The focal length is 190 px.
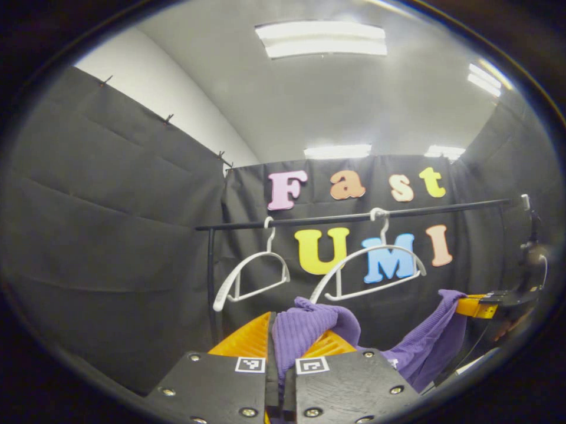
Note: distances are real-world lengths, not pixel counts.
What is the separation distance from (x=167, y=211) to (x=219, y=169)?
705 millimetres

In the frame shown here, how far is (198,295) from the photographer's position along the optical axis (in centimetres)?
89.4

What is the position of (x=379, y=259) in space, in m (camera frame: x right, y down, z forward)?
(0.538, 0.297, 0.923)

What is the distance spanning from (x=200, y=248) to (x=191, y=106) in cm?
168.0

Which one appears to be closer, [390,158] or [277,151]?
[390,158]

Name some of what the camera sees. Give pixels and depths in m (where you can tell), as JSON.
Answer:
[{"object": "purple garment", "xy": [312, 330]}, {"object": "black rail", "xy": [353, 218], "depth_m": 0.401}]

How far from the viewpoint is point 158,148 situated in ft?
2.912

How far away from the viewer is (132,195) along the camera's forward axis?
0.684 meters

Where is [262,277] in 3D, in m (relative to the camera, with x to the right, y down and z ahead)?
(-0.114, 0.425, 1.021)

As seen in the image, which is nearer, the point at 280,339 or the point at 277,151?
the point at 280,339

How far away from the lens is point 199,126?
1.654 meters

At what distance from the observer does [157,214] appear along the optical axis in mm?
815

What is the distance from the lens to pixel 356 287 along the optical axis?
2.901 feet

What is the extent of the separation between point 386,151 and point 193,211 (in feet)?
10.102

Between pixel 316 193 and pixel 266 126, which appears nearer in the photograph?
pixel 316 193

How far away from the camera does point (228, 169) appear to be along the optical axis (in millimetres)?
1509

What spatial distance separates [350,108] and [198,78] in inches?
80.99

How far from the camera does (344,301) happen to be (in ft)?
2.834
